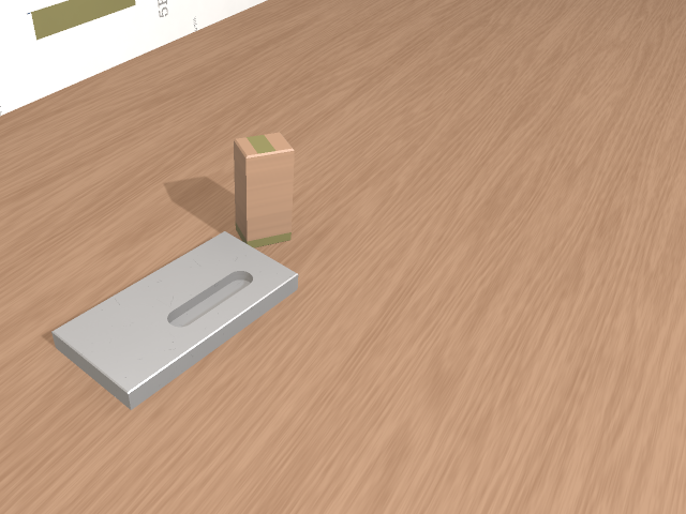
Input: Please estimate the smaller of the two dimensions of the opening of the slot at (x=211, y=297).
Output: about 1.1 cm
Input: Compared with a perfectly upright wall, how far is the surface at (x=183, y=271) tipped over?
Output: about 90°
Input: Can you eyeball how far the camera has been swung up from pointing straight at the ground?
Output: about 52°
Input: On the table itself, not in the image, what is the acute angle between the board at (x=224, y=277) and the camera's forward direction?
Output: about 35°
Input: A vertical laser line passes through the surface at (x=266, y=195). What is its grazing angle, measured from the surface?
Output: about 0°
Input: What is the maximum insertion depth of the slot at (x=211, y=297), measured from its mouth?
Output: about 0.5 cm
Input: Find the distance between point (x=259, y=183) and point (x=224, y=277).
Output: about 4.6 cm
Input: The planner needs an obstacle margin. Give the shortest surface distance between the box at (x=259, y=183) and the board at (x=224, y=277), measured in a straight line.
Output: about 0.5 cm
